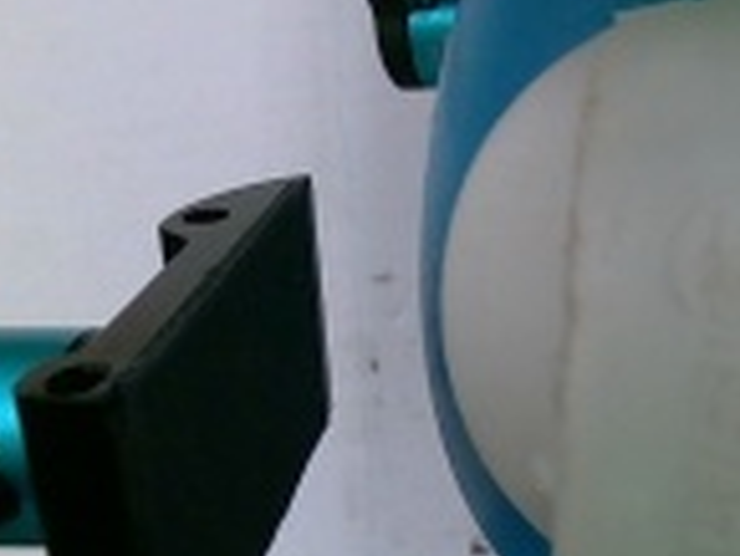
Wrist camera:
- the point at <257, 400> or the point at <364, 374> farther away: point at <364, 374>
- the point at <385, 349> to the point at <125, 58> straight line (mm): 147
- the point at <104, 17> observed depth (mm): 441
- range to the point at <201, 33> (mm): 428
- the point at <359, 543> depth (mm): 419
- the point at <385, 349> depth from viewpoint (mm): 411
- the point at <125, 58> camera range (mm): 439
